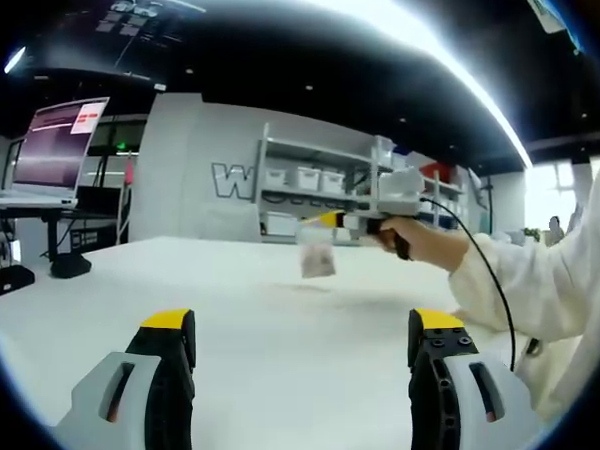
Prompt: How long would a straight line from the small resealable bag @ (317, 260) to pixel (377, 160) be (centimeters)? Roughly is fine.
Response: 306 cm

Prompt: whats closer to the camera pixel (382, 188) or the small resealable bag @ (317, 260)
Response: pixel (382, 188)

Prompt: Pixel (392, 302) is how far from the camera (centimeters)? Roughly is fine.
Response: 33 cm

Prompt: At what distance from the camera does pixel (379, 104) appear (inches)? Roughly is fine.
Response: 111 in

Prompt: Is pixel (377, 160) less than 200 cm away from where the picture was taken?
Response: no

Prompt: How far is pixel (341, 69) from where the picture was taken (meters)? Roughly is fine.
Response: 2.14 m

